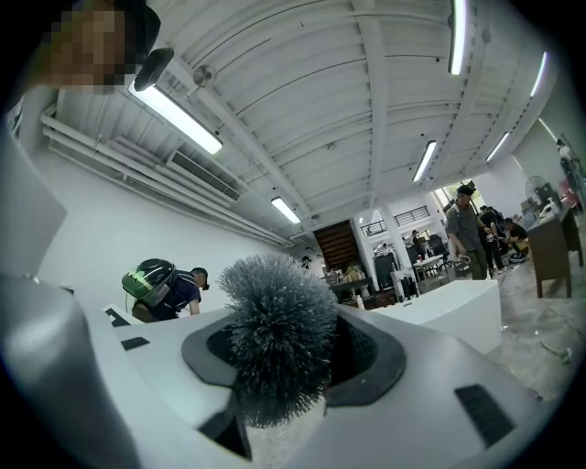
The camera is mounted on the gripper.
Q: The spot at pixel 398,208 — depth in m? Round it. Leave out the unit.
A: 5.5
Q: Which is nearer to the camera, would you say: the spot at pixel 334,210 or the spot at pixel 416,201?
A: spot at pixel 334,210
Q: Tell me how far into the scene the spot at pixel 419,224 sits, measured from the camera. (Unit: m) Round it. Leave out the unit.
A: 5.2
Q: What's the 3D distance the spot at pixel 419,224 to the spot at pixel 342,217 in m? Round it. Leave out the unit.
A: 4.8
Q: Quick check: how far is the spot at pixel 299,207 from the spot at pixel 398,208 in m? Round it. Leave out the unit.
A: 5.3
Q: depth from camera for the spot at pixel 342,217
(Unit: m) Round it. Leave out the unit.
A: 3.7
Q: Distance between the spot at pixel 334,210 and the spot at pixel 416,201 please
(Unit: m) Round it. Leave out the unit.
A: 4.7
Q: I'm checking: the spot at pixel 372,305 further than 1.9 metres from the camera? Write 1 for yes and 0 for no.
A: 1
